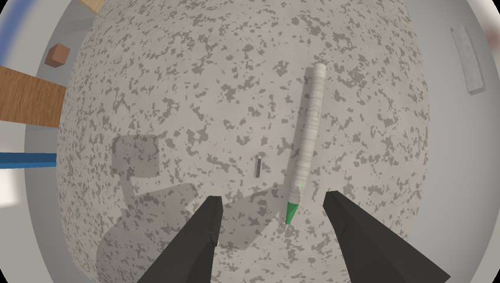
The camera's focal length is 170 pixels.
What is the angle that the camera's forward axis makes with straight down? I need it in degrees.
6
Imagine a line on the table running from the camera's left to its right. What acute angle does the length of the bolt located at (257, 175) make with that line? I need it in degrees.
84
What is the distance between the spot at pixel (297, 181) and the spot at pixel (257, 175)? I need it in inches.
1.3
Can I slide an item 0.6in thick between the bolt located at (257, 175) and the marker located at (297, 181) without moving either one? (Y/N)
Y
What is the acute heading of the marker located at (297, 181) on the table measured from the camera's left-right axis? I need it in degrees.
77
